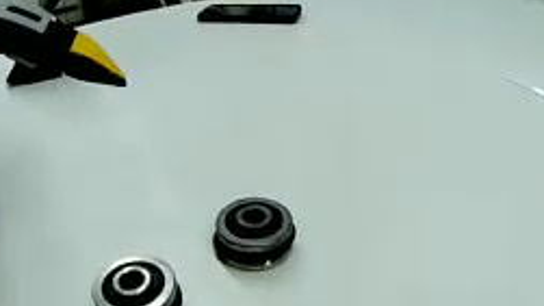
The small round metal wheel at (256, 231) is at a depth of 24 cm.
Measured across, the small round metal wheel at (256, 231) comes to 4 cm.
